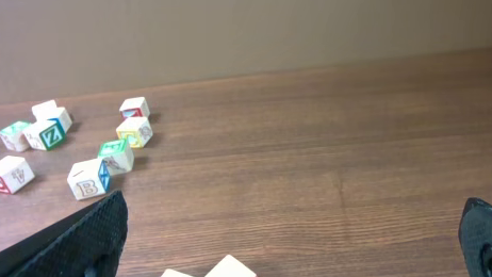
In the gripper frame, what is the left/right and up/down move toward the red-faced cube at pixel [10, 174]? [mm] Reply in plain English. The in-plane displacement from the gripper axis to the red-faced cube at pixel [10, 174] amounts to 327 mm left and 182 mm down.
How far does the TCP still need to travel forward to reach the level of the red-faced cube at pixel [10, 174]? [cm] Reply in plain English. Measured along the approach axis, the fingertips are short of the red-faced cube at pixel [10, 174] by 24 cm.
